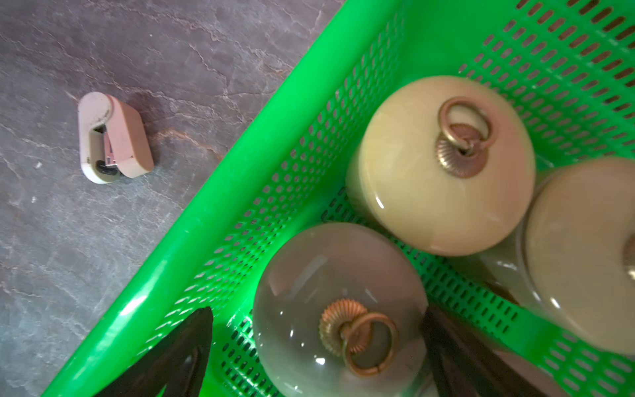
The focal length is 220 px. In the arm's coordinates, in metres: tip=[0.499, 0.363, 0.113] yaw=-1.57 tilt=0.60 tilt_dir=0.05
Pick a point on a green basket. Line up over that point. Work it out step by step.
Green basket: at (550, 51)
Spot straight below the gripper: (314, 322)
Error right in the picture ~ 0.144 m
Error up in the picture ~ 0.139 m
Picture right, in the arm's axes = (cos(yaw), sin(yaw)) = (cos(-1.57), sin(-1.57)) = (0.001, -1.000)
Picture up, in the arm's axes = (-sin(yaw), cos(yaw)) = (1.000, 0.001)
Move = error right * picture right + error up * picture up = 0.144 * (0.001, -1.000) + 0.139 * (1.000, 0.001) = (0.139, -0.144) m
New position = tip + move = (0.499, 0.363) + (0.139, -0.144) = (0.638, 0.219) m
Distance to move = sqrt(0.139**2 + (-0.144)**2) = 0.200 m
Lined up already (within 0.02 m)? 0.200 >= 0.02, so no
